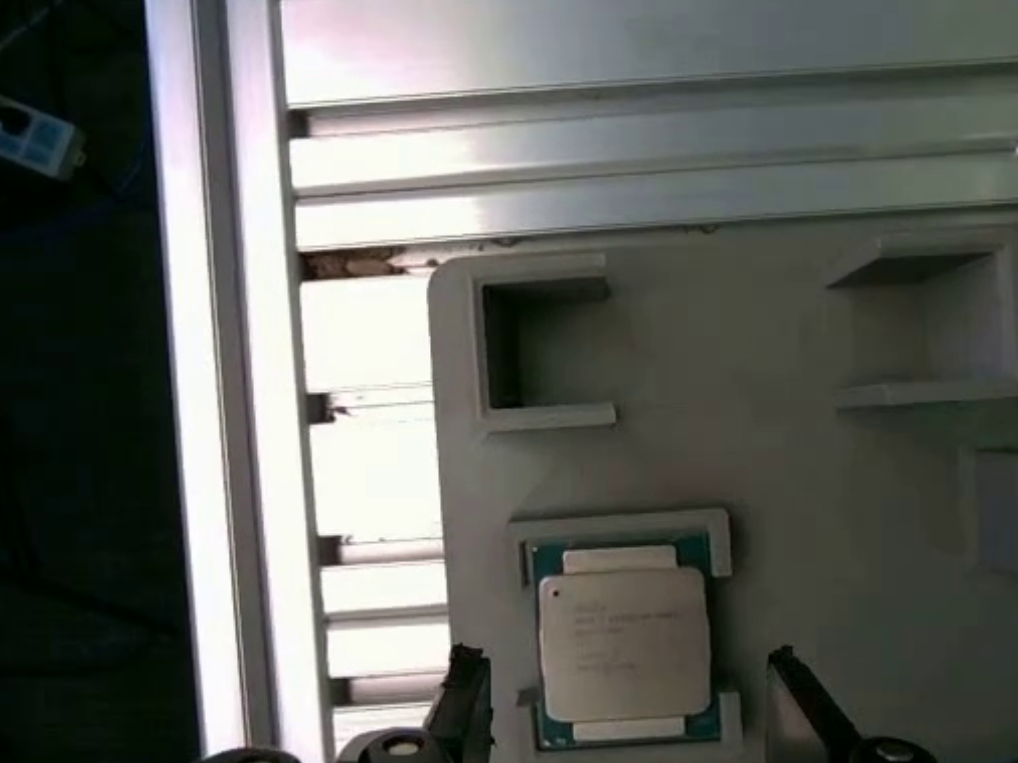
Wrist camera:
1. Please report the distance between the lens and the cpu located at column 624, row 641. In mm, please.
Approximately 201 mm
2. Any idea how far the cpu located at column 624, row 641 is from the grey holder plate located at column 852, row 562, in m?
Approximately 0.067 m
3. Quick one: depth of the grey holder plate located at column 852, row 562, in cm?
Approximately 21.6 cm
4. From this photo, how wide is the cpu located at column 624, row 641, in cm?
Approximately 4.4 cm
